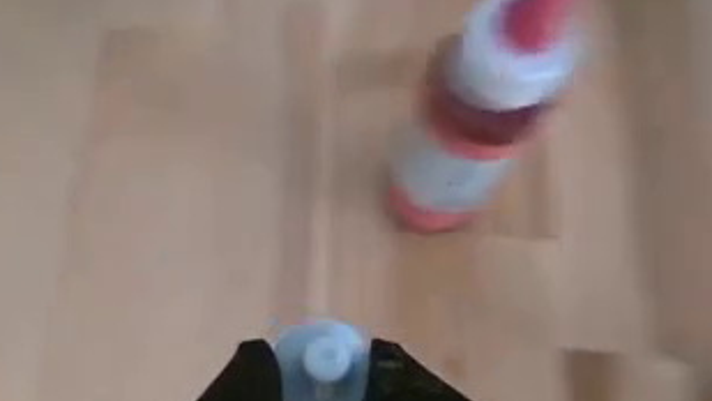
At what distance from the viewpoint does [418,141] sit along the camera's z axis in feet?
0.755

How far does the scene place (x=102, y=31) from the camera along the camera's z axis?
11.20 inches

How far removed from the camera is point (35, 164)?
0.846 feet

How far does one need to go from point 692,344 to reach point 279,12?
0.195 m

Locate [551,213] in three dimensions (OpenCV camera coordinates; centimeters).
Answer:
(7.0, 0.5, 28.5)

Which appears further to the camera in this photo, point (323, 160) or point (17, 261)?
point (323, 160)

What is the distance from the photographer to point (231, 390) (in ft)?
0.279

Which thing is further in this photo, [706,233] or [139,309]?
[706,233]

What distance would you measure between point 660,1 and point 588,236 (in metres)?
0.115

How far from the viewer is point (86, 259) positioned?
0.811ft

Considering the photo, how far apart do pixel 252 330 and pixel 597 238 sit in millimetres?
130

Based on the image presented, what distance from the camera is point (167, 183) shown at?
0.264m

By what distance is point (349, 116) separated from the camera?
287 millimetres

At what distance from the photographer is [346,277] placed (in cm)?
26.1

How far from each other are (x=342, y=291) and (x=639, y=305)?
4.15 inches

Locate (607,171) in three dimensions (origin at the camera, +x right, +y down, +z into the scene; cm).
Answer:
(9.3, -1.0, 29.5)

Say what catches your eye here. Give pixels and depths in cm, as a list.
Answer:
- small blue-capped food coloring bottle (321, 383): 10.0 cm
- pink bottle (480, 100): 20.0 cm
